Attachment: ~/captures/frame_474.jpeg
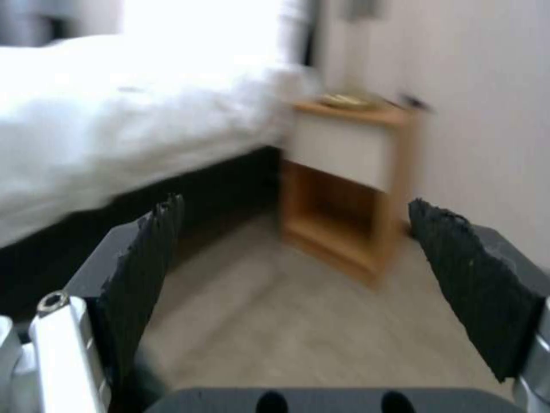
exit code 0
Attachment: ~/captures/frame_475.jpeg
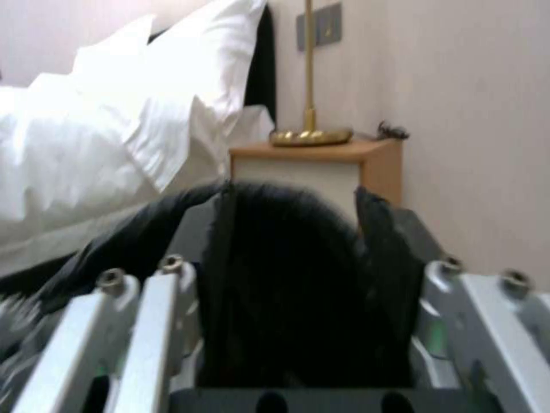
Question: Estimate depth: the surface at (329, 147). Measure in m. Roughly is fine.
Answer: 0.67 meters

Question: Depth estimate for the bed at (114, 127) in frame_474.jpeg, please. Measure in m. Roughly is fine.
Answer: 0.61 meters

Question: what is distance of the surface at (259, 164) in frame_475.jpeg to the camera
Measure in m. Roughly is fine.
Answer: 0.73 meters

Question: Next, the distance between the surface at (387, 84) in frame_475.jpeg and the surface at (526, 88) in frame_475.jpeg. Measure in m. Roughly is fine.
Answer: 0.34 meters

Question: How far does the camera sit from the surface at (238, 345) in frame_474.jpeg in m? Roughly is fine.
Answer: 0.78 meters

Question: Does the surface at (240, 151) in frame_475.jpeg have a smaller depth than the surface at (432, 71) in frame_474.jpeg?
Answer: Yes

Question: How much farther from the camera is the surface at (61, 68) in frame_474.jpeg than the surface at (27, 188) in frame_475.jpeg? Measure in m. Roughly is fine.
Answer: 0.08 meters

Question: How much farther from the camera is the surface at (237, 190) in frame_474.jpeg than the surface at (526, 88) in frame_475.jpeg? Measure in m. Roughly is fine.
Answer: 0.36 meters

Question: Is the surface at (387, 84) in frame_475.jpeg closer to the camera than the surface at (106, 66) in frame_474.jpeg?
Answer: No

